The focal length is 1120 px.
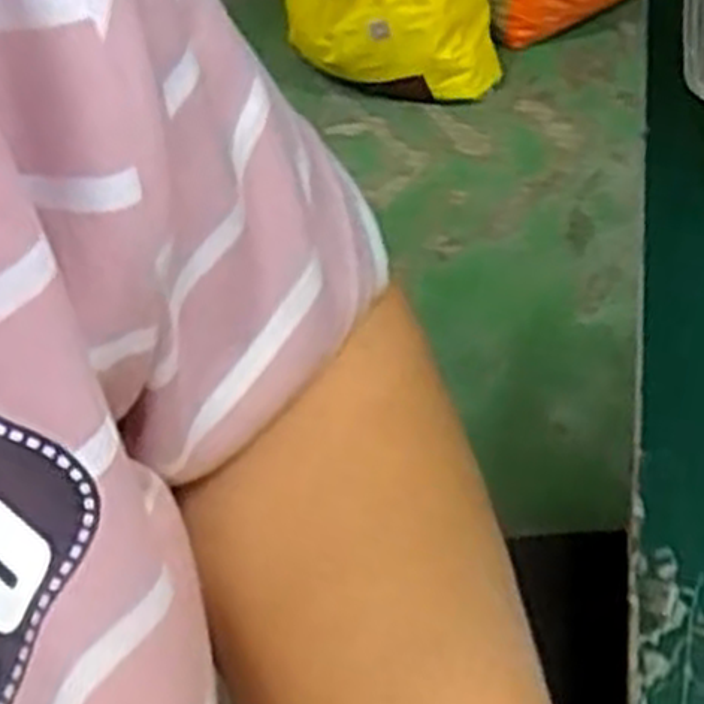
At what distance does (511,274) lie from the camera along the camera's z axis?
138.3 cm

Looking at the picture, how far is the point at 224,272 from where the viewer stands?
26.0 cm

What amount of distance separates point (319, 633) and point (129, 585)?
5.5 centimetres

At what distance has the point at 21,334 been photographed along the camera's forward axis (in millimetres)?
186

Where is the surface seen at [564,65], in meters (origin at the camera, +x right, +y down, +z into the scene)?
(0.329, -0.447, 1.689)

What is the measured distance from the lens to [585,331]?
1.343m

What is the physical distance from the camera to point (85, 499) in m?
0.200

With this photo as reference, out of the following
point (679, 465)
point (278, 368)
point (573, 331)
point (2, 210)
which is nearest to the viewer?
point (2, 210)

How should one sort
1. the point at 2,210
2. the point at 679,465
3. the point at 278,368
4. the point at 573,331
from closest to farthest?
1. the point at 2,210
2. the point at 278,368
3. the point at 679,465
4. the point at 573,331

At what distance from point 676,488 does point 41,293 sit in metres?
0.190

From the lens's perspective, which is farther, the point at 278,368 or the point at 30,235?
the point at 278,368

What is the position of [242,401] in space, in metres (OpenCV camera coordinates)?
(-0.024, 0.010, 0.269)

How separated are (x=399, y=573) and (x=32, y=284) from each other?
0.372ft

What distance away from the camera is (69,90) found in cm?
18.7

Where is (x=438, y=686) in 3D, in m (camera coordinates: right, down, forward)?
(0.019, 0.067, 0.240)

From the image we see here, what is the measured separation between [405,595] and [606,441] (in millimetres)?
1066

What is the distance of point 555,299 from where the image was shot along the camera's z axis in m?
1.358

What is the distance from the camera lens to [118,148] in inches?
7.55

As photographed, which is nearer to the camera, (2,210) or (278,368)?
(2,210)

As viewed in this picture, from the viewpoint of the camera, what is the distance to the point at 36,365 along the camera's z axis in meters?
0.188

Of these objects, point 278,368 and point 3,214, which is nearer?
point 3,214

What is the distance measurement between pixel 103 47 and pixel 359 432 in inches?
4.78

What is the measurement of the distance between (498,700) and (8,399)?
117mm
